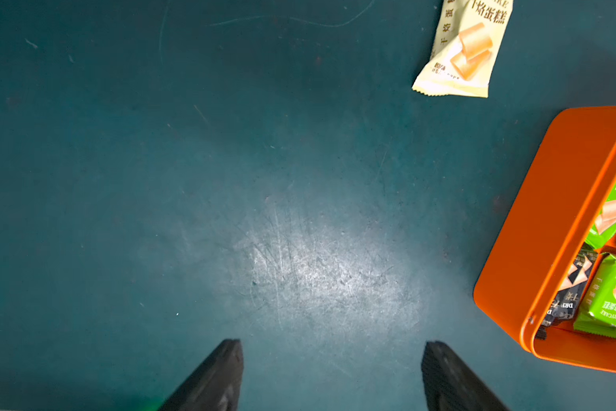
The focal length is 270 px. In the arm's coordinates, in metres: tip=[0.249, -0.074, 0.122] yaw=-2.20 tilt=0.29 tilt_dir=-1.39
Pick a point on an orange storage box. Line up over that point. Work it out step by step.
Orange storage box: at (592, 137)
Where the gripper would land: (304, 239)
Gap right in the image: about 0.201 m
Gap up in the image: about 0.069 m
Image right, in the arm's axes = (cos(yaw), sin(yaw)) = (cos(-2.20), sin(-2.20)) = (-0.589, -0.808)
Image up, in the arm's axes = (-sin(yaw), cos(yaw)) = (0.808, -0.589)
Move = gap right * image right + gap up * image up = 0.201 * (-0.589, -0.808) + 0.069 * (0.808, -0.589) = (-0.063, -0.203) m
Target = tip + move = (0.249, -0.074) + (-0.063, -0.203) = (0.186, -0.277) m
Length of the move = sqrt((-0.063)^2 + (-0.203)^2) = 0.213 m
Lined up before moving (within 0.02 m)? 0.213 >= 0.02, so no
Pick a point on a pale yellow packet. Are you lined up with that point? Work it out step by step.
Pale yellow packet: at (476, 10)
Where the gripper would land: (304, 239)
Gap right in the image: about 0.110 m
Gap up in the image: about 0.142 m
Image right, in the arm's axes = (cos(yaw), sin(yaw)) = (cos(-2.20), sin(-2.20)) = (-0.589, -0.808)
Image up, in the arm's axes = (-sin(yaw), cos(yaw)) = (0.808, -0.589)
Move = gap right * image right + gap up * image up = 0.110 * (-0.589, -0.808) + 0.142 * (0.808, -0.589) = (0.050, -0.173) m
Target = tip + move = (0.249, -0.074) + (0.050, -0.173) = (0.299, -0.247) m
Length of the move = sqrt(0.050^2 + (-0.173)^2) = 0.180 m
Lined up (within 0.02 m)? 0.180 >= 0.02, so no
